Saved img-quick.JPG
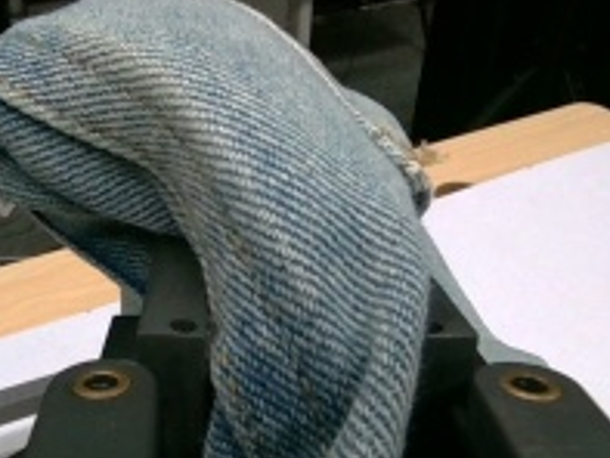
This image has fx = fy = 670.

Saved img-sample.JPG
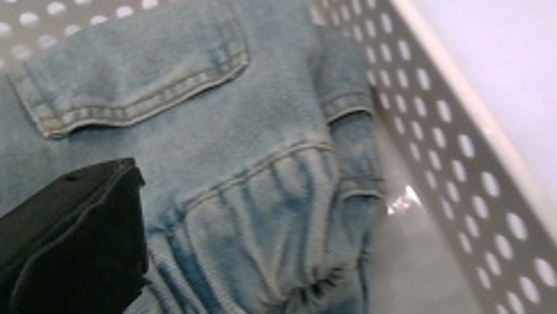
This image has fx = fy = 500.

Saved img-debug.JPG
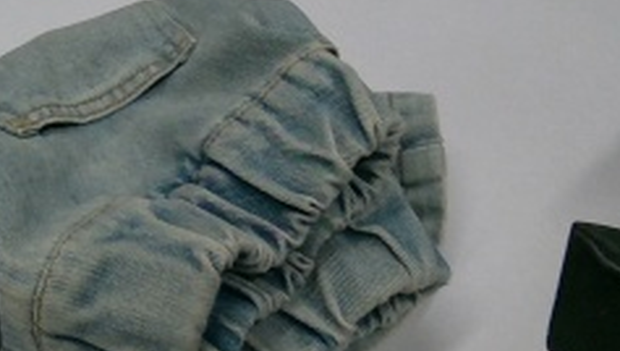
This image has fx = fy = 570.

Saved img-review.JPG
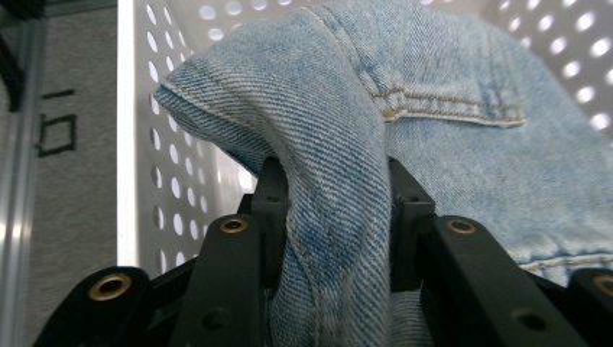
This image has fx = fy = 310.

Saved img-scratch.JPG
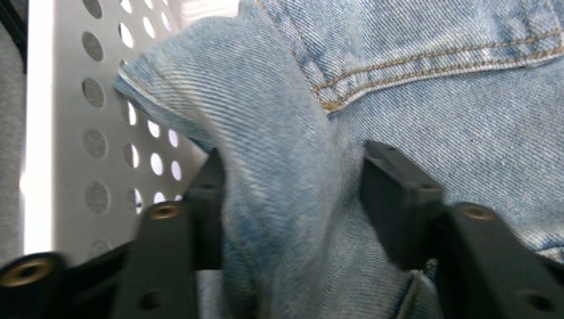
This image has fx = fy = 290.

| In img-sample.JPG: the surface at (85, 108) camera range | 21.4 centimetres |
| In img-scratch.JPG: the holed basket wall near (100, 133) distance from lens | 8.3 centimetres |
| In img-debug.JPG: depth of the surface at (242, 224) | 16.5 centimetres |
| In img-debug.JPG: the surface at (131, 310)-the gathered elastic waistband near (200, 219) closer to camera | The surface at (131, 310) |
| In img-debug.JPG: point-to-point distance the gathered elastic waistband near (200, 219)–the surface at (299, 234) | 2.9 centimetres |
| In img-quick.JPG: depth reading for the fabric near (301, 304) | 7.9 centimetres |
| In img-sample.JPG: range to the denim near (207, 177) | 18.7 centimetres |
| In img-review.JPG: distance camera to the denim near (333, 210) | 7.5 centimetres |
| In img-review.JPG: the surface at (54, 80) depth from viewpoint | 104.4 centimetres |
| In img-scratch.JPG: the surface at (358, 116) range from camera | 9.8 centimetres |
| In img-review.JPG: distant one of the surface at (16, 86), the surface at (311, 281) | The surface at (16, 86) |
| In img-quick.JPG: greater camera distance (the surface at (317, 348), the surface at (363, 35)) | The surface at (363, 35) |
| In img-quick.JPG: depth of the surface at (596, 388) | 43.2 centimetres |
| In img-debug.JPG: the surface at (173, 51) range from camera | 23.4 centimetres |
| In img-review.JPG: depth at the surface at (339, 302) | 7.3 centimetres |
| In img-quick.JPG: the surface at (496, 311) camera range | 48.0 centimetres |
